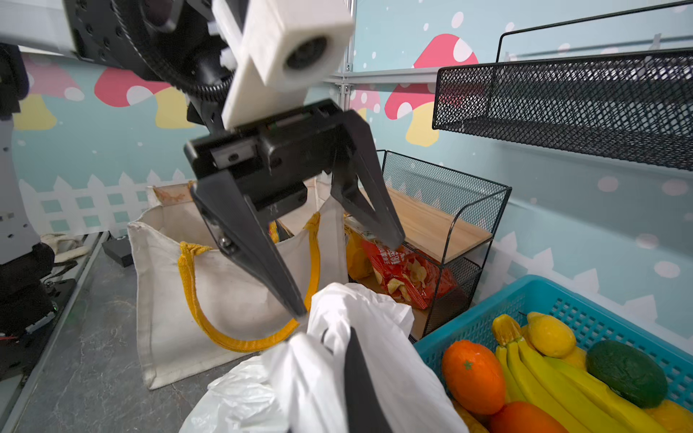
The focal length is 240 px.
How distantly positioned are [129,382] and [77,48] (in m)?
0.40

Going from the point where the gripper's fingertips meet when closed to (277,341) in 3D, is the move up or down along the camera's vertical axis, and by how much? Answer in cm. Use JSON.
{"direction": "down", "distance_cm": 12.9}

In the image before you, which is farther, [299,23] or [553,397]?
[553,397]

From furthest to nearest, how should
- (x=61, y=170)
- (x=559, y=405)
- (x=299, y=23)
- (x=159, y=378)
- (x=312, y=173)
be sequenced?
(x=61, y=170), (x=159, y=378), (x=559, y=405), (x=312, y=173), (x=299, y=23)

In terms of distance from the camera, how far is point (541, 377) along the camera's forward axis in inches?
12.82

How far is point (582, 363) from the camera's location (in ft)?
1.14

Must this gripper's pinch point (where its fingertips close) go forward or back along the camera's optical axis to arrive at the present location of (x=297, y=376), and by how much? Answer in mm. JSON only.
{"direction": "back", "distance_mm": 24}

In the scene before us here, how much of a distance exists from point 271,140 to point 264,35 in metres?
0.06

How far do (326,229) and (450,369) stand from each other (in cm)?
23.4

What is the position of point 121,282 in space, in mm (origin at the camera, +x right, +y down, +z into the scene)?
(-459, 148, 506)

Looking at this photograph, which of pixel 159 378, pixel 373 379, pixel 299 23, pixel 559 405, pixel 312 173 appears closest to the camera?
pixel 299 23

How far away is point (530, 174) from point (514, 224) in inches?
3.64

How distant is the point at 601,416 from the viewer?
0.919 feet

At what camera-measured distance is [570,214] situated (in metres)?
0.40

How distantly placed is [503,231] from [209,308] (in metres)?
0.53

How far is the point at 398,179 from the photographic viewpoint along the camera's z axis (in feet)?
2.40

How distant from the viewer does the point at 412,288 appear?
422 mm

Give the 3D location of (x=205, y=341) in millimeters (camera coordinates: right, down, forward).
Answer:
(-191, 178, 344)

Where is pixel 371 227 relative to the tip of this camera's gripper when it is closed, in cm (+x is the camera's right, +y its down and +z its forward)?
(2.3, -3.7, 7.2)

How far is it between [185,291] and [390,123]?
2.109 ft

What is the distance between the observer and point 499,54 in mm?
440

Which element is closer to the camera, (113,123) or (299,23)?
(299,23)

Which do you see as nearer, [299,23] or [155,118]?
[299,23]

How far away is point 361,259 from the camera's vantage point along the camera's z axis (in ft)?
1.64

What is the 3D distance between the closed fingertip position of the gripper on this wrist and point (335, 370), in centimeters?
2.4

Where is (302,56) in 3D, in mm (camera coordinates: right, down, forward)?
(-15, -54, 93)

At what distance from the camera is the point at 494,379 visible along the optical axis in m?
0.27
